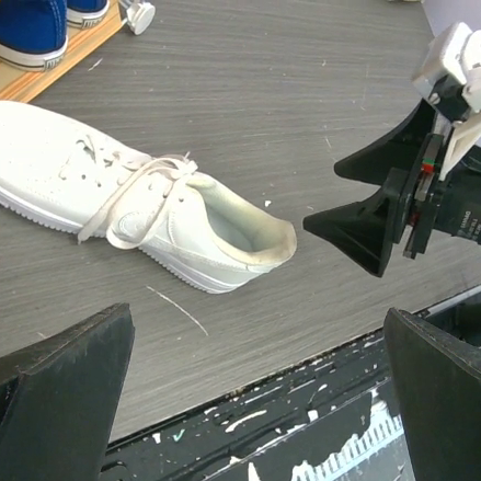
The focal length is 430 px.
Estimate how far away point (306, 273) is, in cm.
52.8
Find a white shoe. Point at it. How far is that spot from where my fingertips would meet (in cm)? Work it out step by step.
Where the fingertips would meet: pixel (258, 313), depth ~ 14.9 cm
White shoe: pixel (56, 170), depth ~ 33.0 cm
Ahead = object depth - fingertip depth = 33.0 - 14.9 = 18.1 cm
Right of the fingertips ~ -15.9 cm
Down from the fingertips ~ -9.0 cm
Distance = sqrt(ahead**2 + right**2 + down**2) = sqrt(18.1**2 + (-15.9)**2 + (-9.0)**2) = 25.7 cm
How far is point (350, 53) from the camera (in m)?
0.69
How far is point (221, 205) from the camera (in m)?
0.39
